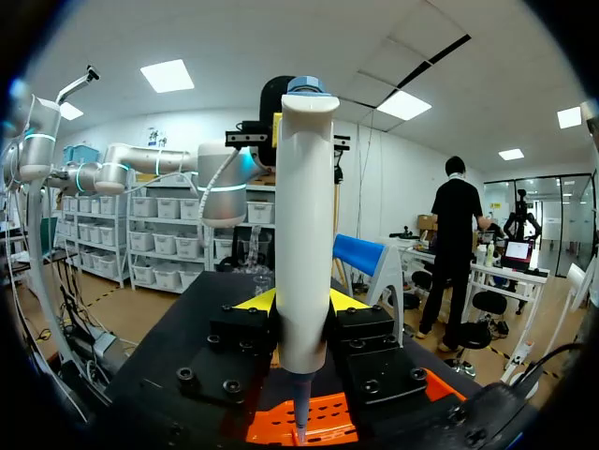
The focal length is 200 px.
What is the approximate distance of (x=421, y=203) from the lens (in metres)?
3.209

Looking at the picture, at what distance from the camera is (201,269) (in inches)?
82.14

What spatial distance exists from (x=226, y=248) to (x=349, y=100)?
7.850 feet

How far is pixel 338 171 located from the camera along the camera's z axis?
2265 mm

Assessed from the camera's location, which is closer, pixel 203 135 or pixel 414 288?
pixel 414 288

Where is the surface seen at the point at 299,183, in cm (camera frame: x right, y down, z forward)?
(-0.2, -1.4, 7.7)

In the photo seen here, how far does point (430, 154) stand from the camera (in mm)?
3281

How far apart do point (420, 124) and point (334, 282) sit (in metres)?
2.947

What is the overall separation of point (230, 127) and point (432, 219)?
352.4cm

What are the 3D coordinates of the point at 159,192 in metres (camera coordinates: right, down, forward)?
(-2.002, -0.369, 2.207)

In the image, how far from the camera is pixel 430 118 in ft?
7.346

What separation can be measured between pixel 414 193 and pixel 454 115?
1.617 metres

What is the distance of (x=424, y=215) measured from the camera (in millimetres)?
3021

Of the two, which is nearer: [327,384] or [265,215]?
[327,384]

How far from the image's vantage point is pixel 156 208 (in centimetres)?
190.4

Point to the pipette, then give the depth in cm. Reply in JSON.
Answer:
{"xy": [306, 187], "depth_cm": 7.7}

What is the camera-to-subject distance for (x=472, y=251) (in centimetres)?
107.3

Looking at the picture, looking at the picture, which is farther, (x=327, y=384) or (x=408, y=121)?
(x=408, y=121)
